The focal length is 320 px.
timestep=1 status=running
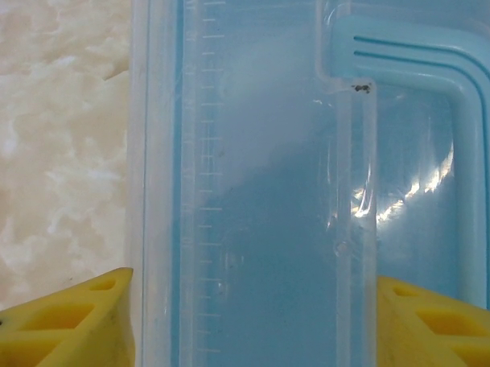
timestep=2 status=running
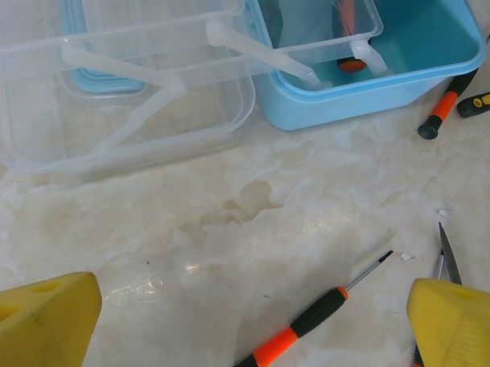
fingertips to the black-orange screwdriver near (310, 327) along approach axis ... 80mm
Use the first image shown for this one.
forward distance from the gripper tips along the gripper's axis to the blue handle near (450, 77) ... 165mm
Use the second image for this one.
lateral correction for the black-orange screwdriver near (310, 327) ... 39mm right
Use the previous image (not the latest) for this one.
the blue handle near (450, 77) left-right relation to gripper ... right
